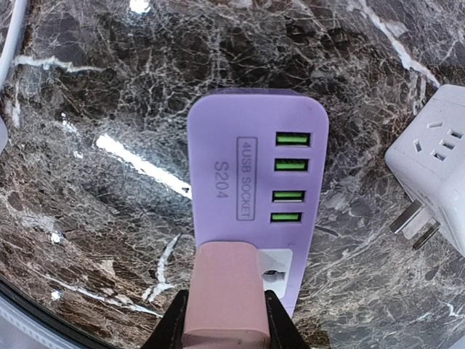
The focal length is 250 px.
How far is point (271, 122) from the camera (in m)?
0.080
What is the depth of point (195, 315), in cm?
6.6
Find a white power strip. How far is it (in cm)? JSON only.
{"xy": [425, 158], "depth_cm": 8.1}
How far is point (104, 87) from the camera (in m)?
0.105
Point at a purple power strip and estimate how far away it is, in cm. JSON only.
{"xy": [233, 123], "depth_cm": 8.0}
